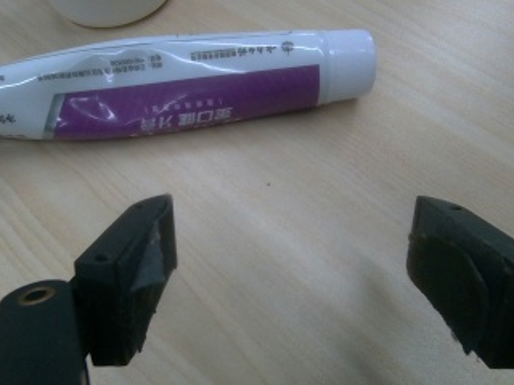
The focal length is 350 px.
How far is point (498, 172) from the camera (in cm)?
14.3
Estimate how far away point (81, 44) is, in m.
0.183
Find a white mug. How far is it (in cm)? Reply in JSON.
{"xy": [93, 16], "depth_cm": 18.4}
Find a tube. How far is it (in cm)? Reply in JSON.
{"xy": [148, 85], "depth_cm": 13.7}
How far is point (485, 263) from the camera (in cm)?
6.8
